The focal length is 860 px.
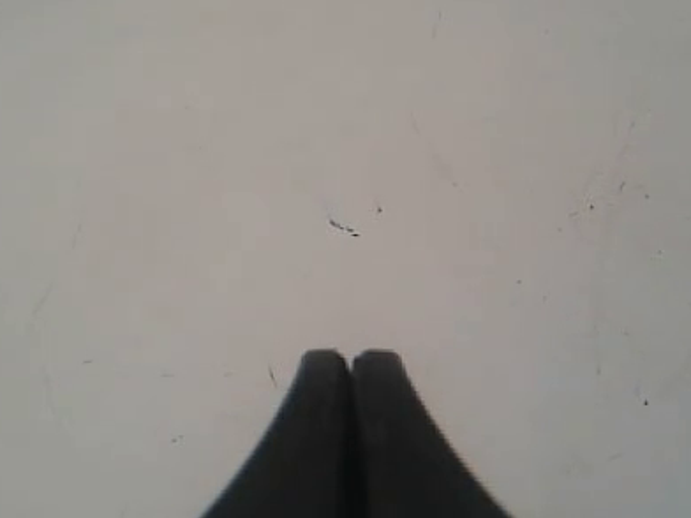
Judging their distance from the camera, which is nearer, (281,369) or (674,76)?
(281,369)

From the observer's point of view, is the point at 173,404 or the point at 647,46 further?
the point at 647,46

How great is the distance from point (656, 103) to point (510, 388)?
0.16m

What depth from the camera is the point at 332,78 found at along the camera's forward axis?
15.01 inches

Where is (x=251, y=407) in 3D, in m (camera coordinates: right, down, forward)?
(-0.029, 0.045, 0.271)

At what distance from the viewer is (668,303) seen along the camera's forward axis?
28.7 centimetres

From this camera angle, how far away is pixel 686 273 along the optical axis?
0.968 feet

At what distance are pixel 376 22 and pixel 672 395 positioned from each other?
0.745ft

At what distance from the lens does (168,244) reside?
317 millimetres

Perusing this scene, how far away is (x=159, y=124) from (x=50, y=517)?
171 mm

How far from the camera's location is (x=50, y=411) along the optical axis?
0.901ft

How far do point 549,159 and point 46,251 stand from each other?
19.3cm

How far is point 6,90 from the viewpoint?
38.6 centimetres

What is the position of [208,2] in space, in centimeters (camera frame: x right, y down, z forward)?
(-6.9, -13.0, 43.0)

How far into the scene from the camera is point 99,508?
0.833ft

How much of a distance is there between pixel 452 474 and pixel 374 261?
0.21 meters

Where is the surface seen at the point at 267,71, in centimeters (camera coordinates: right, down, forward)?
(-3.6, -8.5, 38.7)

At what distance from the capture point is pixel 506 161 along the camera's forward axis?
0.34 m

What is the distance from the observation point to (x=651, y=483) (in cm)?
24.8

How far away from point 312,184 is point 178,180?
53 mm

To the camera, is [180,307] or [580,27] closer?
[180,307]
